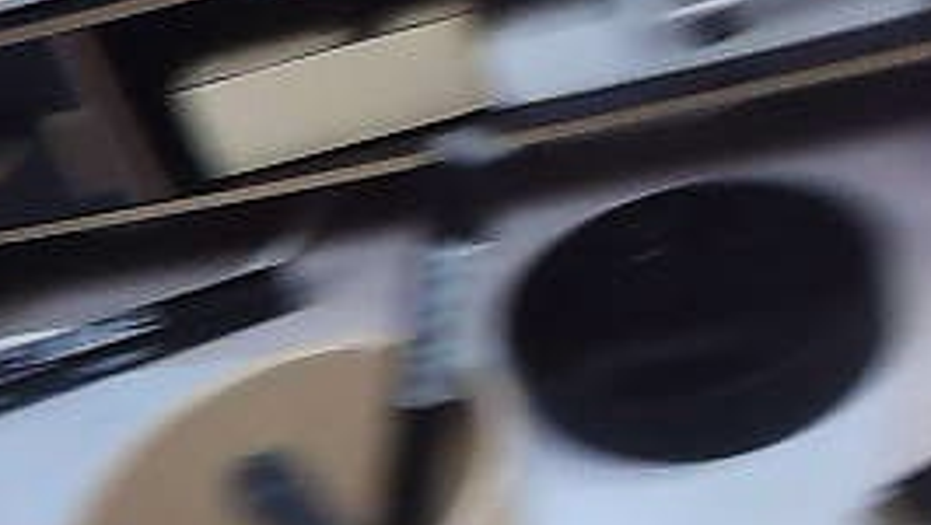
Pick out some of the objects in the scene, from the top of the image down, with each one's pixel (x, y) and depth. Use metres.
beige small box: [313, 92], 0.466 m
black round lid: [701, 320], 0.404 m

